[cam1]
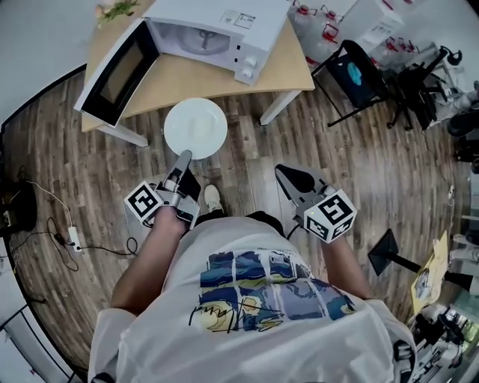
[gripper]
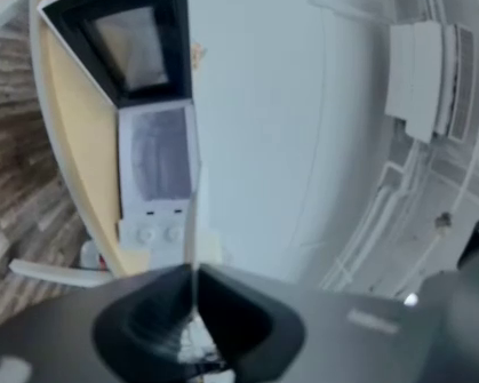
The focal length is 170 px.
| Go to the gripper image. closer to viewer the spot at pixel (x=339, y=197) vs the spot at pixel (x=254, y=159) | The spot at pixel (x=254, y=159) |
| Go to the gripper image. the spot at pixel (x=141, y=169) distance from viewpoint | 429mm |
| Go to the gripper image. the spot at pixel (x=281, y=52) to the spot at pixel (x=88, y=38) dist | 1347mm |
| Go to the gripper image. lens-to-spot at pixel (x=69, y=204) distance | 851mm |
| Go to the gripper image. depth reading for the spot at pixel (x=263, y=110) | 1288mm |
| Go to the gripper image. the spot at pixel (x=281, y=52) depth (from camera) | 1097mm |
